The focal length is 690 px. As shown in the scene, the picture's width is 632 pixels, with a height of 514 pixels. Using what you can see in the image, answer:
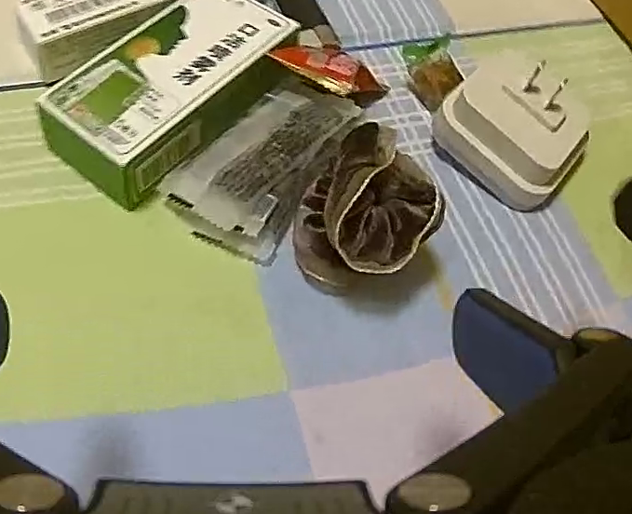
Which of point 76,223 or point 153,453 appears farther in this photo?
point 76,223

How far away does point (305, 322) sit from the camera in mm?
262

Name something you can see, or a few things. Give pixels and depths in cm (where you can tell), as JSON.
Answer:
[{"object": "green medicine box", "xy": [162, 87], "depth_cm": 28.0}, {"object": "clear sachet", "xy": [260, 173]}, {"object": "counter", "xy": [84, 279], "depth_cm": 26.0}, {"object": "brown scrunchie", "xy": [366, 209], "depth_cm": 24.4}]

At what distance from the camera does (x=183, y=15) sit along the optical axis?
0.307 m

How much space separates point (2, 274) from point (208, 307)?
0.272 feet

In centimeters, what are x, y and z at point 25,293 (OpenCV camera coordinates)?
(-11.0, 1.7, 25.3)

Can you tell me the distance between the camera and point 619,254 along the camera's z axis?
0.972 ft

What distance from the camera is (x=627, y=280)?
289 mm

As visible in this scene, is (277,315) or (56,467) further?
(277,315)

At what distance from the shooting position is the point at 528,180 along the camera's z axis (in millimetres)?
291

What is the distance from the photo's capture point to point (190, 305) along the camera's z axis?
261 mm

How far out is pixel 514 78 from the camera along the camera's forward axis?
29.9cm

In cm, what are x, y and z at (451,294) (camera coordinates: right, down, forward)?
(5.4, 1.6, 27.7)

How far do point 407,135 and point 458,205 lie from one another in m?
0.045

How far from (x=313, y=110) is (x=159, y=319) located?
0.360 feet

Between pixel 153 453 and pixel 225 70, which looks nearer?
pixel 153 453

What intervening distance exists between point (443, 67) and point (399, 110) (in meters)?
0.032

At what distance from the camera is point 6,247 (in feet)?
0.862
